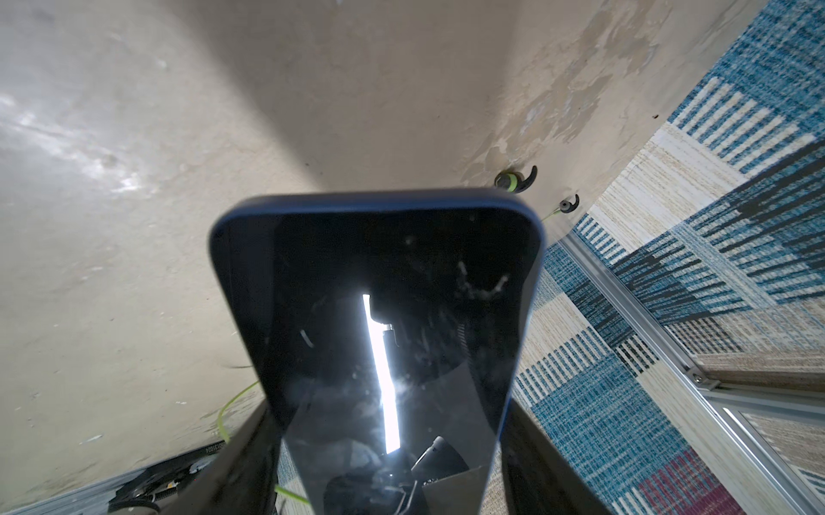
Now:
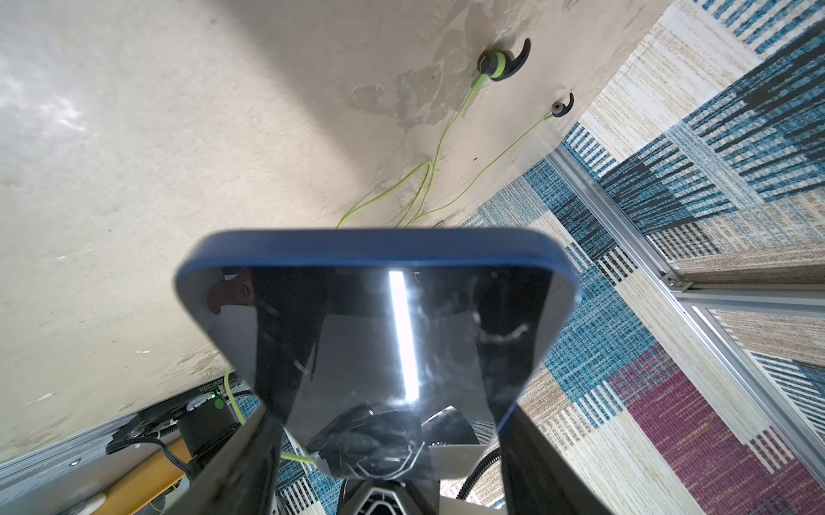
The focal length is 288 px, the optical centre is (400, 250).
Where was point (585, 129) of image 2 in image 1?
[594, 220]
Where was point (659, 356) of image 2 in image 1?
[694, 464]
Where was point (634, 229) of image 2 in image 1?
[651, 319]
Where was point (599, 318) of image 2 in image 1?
[622, 412]
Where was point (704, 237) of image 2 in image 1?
[724, 333]
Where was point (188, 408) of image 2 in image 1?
[191, 470]
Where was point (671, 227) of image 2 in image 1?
[688, 319]
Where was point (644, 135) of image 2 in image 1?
[650, 231]
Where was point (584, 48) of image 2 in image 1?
[585, 163]
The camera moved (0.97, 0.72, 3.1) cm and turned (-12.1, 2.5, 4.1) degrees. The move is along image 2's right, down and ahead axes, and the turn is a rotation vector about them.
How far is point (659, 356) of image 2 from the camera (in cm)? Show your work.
Same point in image 1: (694, 464)
Lens distortion: small, but non-square pixels can throw off triangulation
Depth by eye: about 58.6 cm
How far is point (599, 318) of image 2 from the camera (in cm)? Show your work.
Same point in image 1: (622, 412)
Lens distortion: small, but non-square pixels can throw off triangulation
Depth by eye: about 61.4 cm
